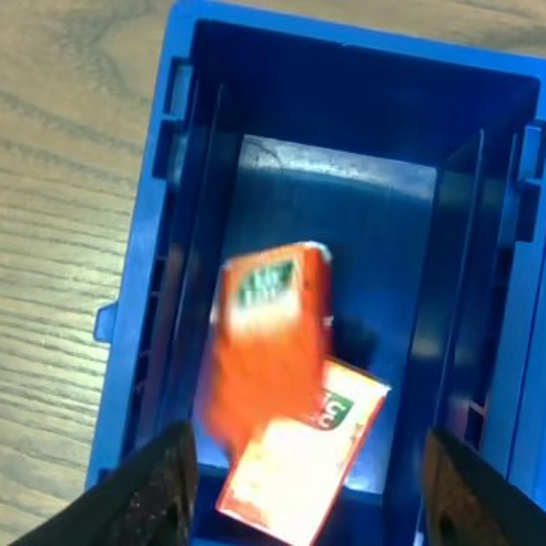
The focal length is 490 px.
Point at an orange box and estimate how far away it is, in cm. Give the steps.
Pixel: (287, 475)
Opposite edges: (265, 429), (348, 471)
Apparent size = sqrt((348 - 265)^2 + (471 - 429)^2) = 93 px
Physical size ≈ 3.0 cm
Distance = focal length * physical size / apparent size = 490 * 3.0 / 93 = 15.8 cm
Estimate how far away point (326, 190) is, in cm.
19.4
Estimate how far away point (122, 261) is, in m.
0.20
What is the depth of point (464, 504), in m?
0.06
